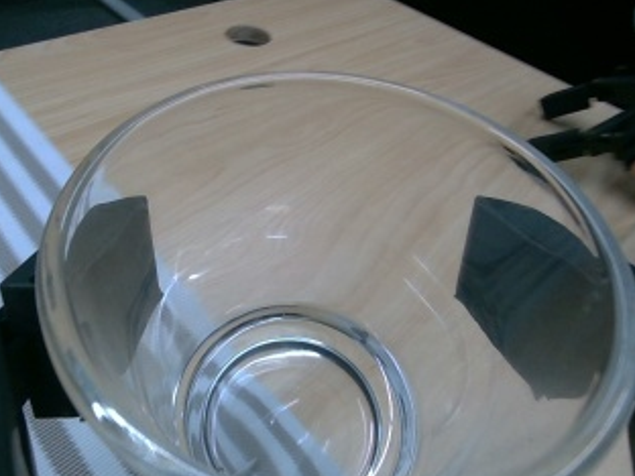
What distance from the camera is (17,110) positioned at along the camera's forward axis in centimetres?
32.1

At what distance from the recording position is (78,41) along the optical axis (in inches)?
15.86

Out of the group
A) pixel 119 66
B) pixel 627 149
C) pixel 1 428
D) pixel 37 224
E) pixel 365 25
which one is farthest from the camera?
pixel 365 25

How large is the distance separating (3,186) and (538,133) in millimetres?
447

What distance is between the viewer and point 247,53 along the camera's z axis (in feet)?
1.439

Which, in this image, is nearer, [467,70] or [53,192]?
[53,192]

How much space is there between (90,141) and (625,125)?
0.398 meters

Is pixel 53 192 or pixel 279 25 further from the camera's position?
pixel 279 25

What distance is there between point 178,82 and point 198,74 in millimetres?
23

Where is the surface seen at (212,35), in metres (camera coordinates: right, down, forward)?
(-0.109, -0.211, 0.451)

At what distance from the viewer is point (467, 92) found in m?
0.468

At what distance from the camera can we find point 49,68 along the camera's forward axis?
14.43 inches

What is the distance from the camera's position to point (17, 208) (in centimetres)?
26.2

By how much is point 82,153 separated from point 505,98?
0.407 meters

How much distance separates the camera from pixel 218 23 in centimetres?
47.1

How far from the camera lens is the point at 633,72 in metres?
0.392

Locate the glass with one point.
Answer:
[328, 302]

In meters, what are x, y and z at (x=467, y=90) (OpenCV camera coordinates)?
(0.153, -0.153, 0.471)
